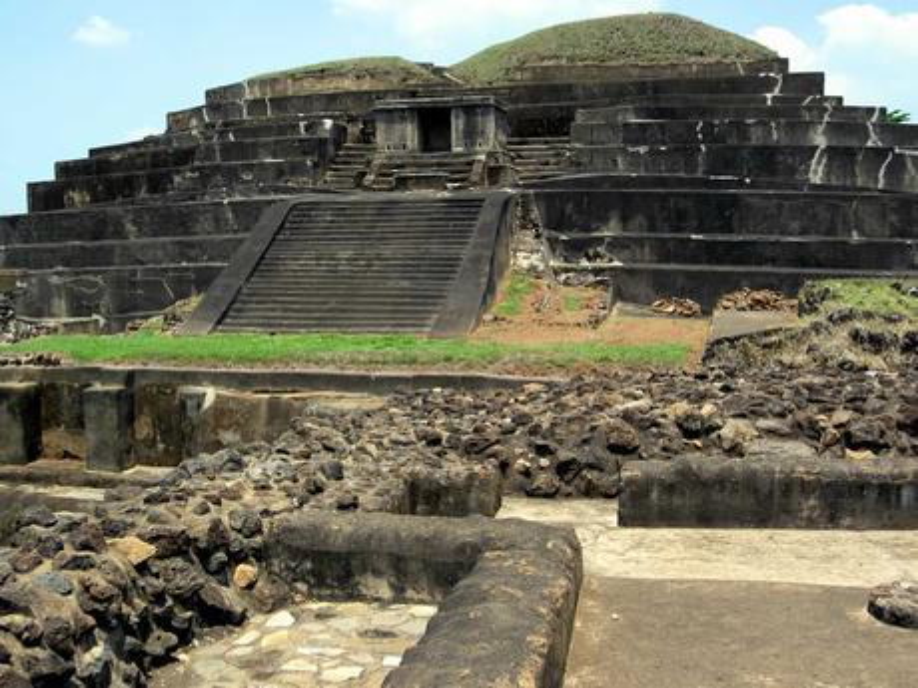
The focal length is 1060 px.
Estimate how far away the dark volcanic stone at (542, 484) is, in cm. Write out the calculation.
Endpoints: (527, 487), (560, 487)
Real span ≈ 19.3 cm
Apparent span = 560 - 527 = 33 px
Distance = focal length × real span / apparent span = 1060 × 19.3 / 33 = 619.9 cm
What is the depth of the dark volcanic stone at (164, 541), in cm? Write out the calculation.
Endpoints: (138, 536), (188, 536)
Real span ≈ 19.9 cm
Apparent span = 188 - 138 = 50 px
Distance = focal length × real span / apparent span = 1060 × 19.9 / 50 = 421.9 cm
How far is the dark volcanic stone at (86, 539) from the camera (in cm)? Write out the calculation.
Endpoints: (69, 539), (104, 539)
Real span ≈ 13.0 cm
Apparent span = 104 - 69 = 35 px
Distance = focal length × real span / apparent span = 1060 × 13.0 / 35 = 393.7 cm
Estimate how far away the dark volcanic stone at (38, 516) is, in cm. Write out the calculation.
Endpoints: (14, 522), (57, 521)
Real span ≈ 17.2 cm
Apparent span = √((57 - 14)² + (522 - 521)²) = 43 px
Distance = focal length × real span / apparent span = 1060 × 17.2 / 43 = 424.0 cm
